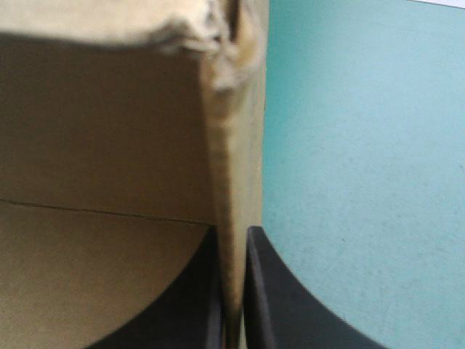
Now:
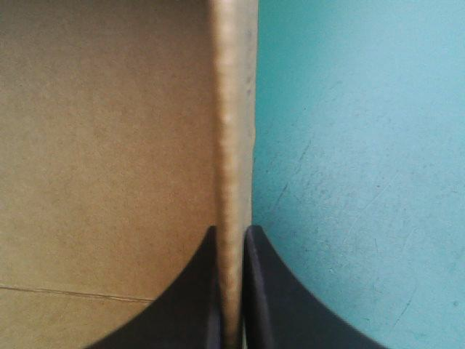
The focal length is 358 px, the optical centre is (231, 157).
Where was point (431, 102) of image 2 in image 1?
[399, 143]
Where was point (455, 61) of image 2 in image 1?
[421, 102]
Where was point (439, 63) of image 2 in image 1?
[402, 104]
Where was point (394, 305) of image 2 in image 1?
out of view
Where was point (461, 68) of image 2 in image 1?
[428, 110]
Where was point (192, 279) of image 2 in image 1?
on the gripper
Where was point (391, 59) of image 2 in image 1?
[350, 99]
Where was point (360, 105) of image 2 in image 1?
[317, 144]
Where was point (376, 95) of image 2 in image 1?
[336, 135]
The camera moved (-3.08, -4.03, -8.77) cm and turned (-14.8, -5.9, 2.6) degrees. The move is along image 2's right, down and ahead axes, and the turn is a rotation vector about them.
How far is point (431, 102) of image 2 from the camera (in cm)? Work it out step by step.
Same point in image 1: (399, 143)
Lens distortion: small
With the camera's turn undone = (399, 143) rotated by (14.8, 5.9, -2.6) degrees = (453, 34)
Parallax in y = 34 - 102 = -68 px
Pixels from centre = 34 - 157 = -123 px
Depth = (focal length × move down - pixels from centre × move ahead) / parallax = (358 × (-4.03) - (-123) × (-8.77)) / (-68) = (-1442.74 - 1078.71) / (-68) = -2521.45 / (-68) = 37.1 cm
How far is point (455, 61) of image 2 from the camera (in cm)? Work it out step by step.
Same point in image 1: (421, 102)
Lens distortion: small
With the camera's turn undone = (421, 102) rotated by (14.8, 5.9, -2.6) degrees = (485, -18)
Parallax in y = -18 - 61 = -79 px
Pixels from centre = -18 - 157 = -175 px
Depth = (focal length × move down - pixels from centre × move ahead) / parallax = (358 × (-4.03) - (-175) × (-8.77)) / (-79) = (-1442.74 - 1534.75) / (-79) = -2977.49 / (-79) = 37.7 cm
